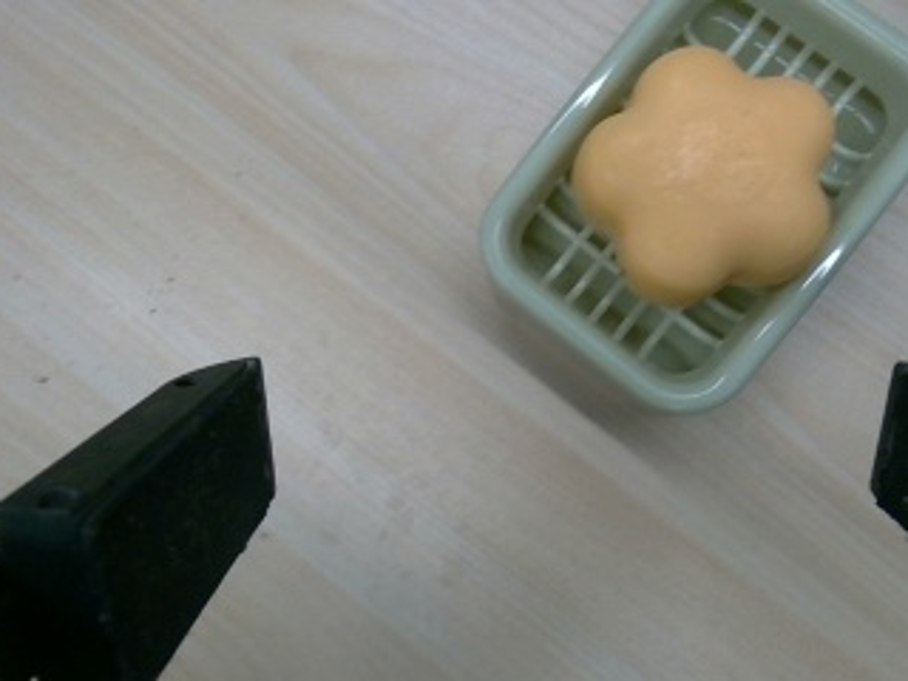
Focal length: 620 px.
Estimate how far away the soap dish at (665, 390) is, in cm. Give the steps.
Real span: about 8.7 cm
Edges: (587, 76), (839, 270)
Span in pixels = sqrt((839 - 587)^2 + (270 - 76)^2) = 318 px
Depth = focal length * real span / span in pixels = 620 * 8.7 / 318 = 17.0 cm
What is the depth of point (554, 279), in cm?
18.5
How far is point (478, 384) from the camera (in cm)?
20.0
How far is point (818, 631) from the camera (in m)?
0.188
